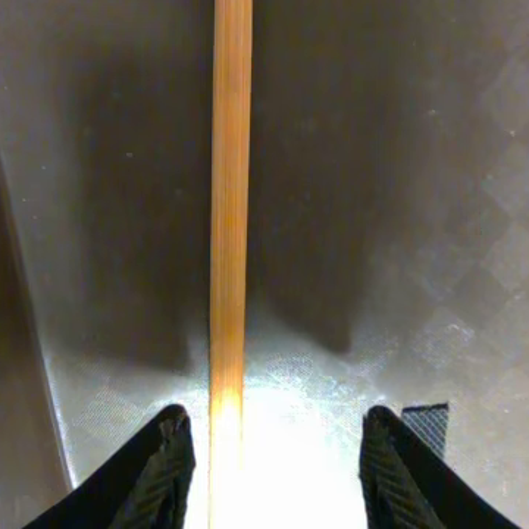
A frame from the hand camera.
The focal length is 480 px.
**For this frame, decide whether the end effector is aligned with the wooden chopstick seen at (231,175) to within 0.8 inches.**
nope

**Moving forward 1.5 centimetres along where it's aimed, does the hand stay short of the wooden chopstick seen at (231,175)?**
yep

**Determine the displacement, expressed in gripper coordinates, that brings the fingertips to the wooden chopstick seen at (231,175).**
0.3 inches left, then 1.8 inches up, then 1.0 inches forward

